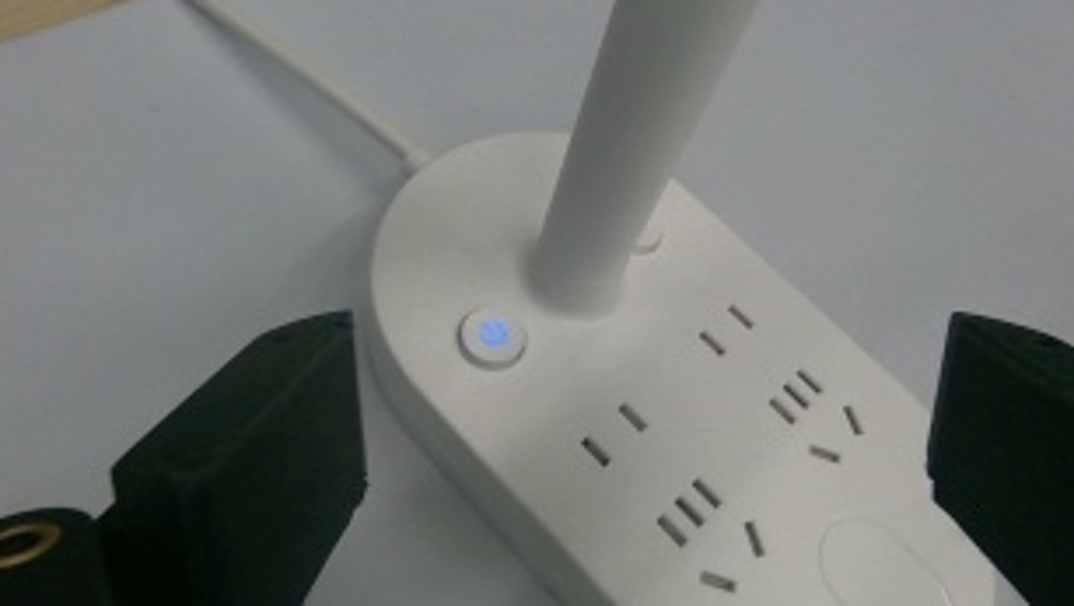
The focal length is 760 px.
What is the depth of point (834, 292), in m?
0.254
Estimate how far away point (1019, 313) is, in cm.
26.9
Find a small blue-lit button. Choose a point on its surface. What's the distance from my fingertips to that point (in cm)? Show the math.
Where the fingertips would meet: at (642, 355), depth: about 11.4 cm
Small blue-lit button: at (491, 331), depth: about 18.1 cm
Forward = object depth - fingertip depth = 18.1 - 11.4 = 6.7 cm
Right of the fingertips: about -3.0 cm
Down from the fingertips: about -0.1 cm
Distance = sqrt(forward^2 + right^2 + down^2) = sqrt(6.7^2 + (-3.0)^2 + (-0.1)^2) = 7.3 cm
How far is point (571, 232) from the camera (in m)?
0.168
